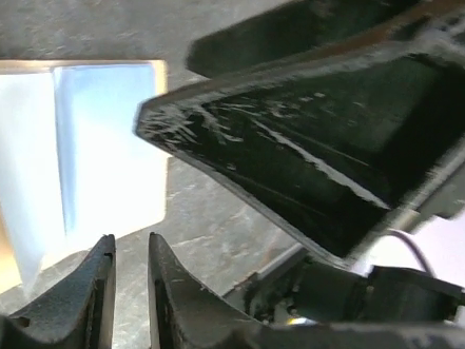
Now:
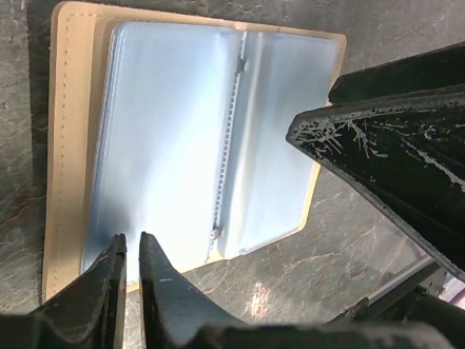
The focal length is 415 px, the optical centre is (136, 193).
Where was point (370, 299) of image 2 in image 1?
[261, 274]
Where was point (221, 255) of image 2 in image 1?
[73, 250]
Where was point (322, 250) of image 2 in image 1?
[190, 235]
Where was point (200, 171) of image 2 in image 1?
[30, 183]
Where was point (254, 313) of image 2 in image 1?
[131, 297]
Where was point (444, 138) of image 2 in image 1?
moved
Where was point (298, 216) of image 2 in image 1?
[147, 209]
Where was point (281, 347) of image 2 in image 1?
on the gripper
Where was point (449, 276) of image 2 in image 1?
hidden
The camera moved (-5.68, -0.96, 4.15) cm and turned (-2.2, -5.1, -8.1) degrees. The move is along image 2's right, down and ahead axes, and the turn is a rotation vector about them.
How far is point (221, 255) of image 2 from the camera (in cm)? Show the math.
Match in image 1: (73, 250)
Lens distortion: small
With the camera's turn undone = (73, 250) rotated by (2.2, 5.1, 8.1) degrees = (104, 227)
Parallax in x = 104 - 221 = -117 px
Pixels from centre = 104 - 136 = -32 px
Depth = (focal length * move right - pixels from centre * move ahead) / parallax = (415 * (-5.68) - (-32) * 4.15) / (-117) = (-2357.2 - (-132.8)) / (-117) = -2224.4 / (-117) = 19.0 cm
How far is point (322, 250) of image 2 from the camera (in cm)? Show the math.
Match in image 1: (190, 235)
Lens distortion: small
With the camera's turn undone = (190, 235) rotated by (2.2, 5.1, 8.1) degrees = (222, 229)
Parallax in x = 222 - 322 = -100 px
Pixels from centre = 222 - 136 = 86 px
Depth = (focal length * move right - pixels from centre * move ahead) / parallax = (415 * (-5.68) - 86 * 4.15) / (-100) = (-2357.2 - 356.9) / (-100) = -2714.1 / (-100) = 27.1 cm
